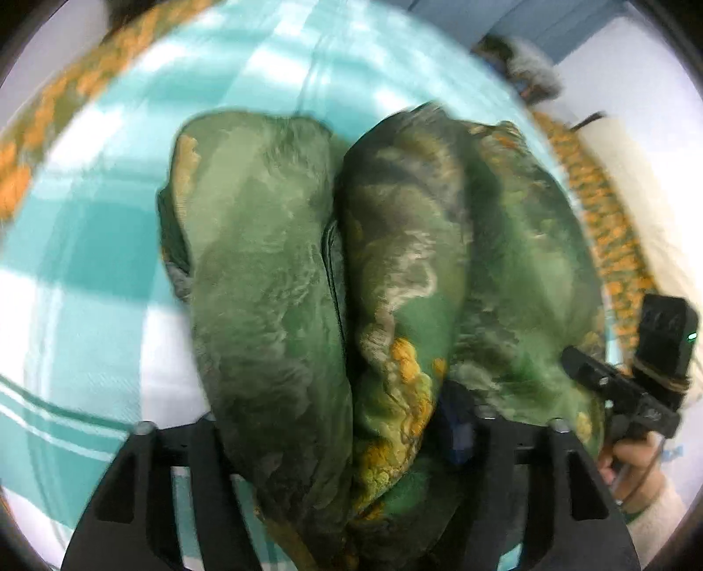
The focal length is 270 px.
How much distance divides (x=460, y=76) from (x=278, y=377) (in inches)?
39.31

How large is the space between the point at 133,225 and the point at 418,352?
0.188m

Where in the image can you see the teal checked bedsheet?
[88, 246]

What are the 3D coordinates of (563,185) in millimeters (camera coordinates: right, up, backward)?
(819, 403, -738)

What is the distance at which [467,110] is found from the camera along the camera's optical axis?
47.6cm

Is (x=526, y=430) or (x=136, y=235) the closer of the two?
(x=526, y=430)

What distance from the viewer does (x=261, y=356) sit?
0.066 meters

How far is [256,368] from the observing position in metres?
0.065

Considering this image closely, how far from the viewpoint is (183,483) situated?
0.364 feet

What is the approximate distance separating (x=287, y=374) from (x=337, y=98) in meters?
0.326

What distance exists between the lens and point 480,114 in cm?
51.7

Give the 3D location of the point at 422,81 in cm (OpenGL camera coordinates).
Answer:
(14.9, 43.0, -42.3)

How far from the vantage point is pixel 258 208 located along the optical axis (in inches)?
3.06

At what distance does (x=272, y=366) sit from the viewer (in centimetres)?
6.6

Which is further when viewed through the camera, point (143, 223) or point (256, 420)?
point (143, 223)

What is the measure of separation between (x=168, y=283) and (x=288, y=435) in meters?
0.132

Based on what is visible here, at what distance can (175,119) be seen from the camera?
0.171 metres

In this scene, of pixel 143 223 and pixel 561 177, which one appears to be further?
pixel 561 177
